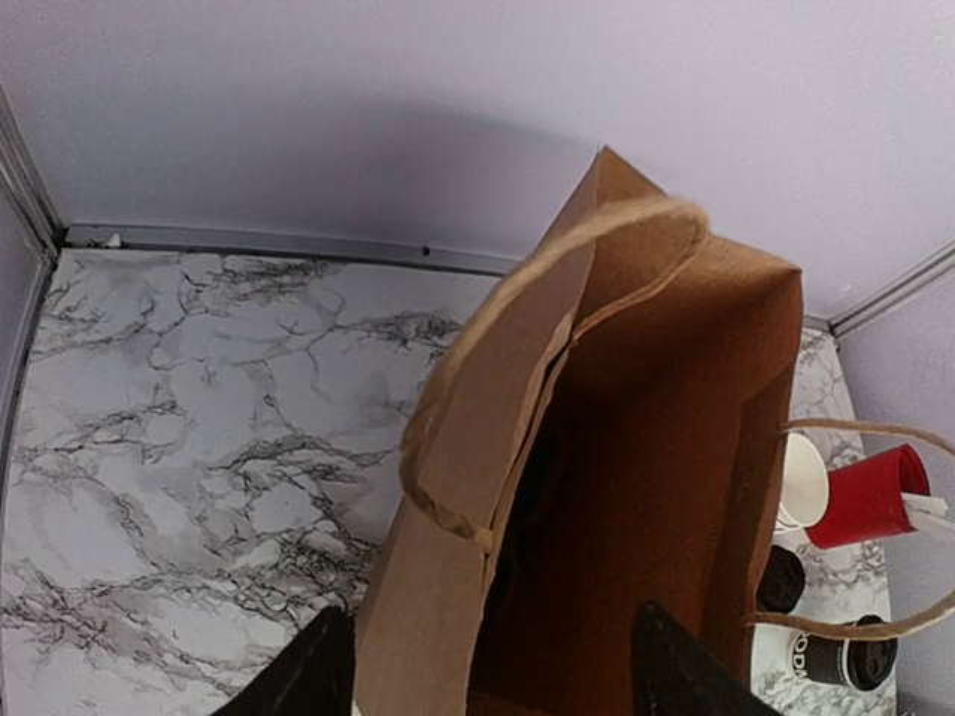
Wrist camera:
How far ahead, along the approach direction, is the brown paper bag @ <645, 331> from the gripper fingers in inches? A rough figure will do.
roughly 8 inches
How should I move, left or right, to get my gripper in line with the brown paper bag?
right
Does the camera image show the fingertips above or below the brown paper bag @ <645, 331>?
below
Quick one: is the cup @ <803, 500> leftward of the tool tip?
no
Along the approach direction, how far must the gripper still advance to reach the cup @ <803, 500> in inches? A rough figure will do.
roughly 9 inches
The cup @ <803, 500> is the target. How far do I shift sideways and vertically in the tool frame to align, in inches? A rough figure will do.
11 inches to the right; 7 inches down
